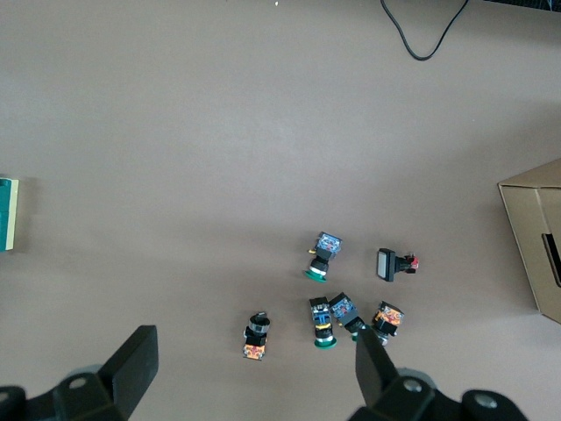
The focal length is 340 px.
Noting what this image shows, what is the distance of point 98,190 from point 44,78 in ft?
0.656

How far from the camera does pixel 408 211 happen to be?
57.7cm

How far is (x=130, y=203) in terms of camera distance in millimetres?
571

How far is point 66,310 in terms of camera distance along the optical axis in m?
0.589

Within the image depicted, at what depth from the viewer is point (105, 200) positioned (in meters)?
0.570

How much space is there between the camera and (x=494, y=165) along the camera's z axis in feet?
1.869

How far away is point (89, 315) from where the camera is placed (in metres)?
0.590

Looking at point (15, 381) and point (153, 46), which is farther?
point (15, 381)

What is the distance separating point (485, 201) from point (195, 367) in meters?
0.582

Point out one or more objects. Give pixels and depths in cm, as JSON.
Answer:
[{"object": "cardboard box", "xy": [535, 246], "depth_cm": 53.5}, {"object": "switch", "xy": [7, 213], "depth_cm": 55.2}]

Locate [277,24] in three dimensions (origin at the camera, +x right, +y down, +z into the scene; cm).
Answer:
(-0.9, -30.3, 54.4)

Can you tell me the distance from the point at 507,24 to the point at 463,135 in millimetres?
188

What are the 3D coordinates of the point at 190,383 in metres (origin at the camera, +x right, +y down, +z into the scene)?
(-0.165, 0.308, 0.604)

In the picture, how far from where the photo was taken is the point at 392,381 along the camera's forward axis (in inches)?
4.37

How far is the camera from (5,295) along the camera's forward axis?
586 mm

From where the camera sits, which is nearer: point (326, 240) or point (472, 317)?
point (326, 240)

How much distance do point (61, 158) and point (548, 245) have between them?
2.568ft
